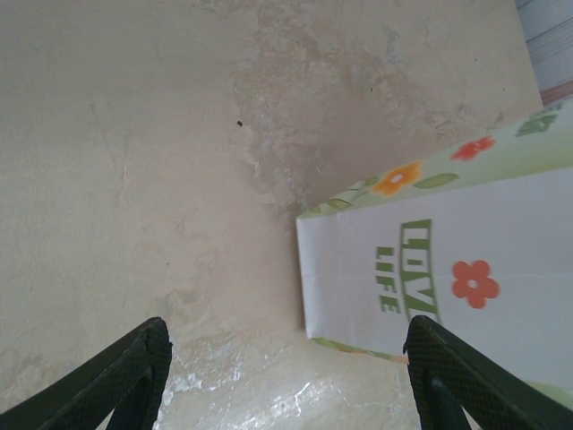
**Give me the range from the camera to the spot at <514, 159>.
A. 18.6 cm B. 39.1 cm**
A.

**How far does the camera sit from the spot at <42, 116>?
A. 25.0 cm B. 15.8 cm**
A.

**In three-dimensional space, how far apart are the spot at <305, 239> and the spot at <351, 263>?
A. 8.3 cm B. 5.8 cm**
B.

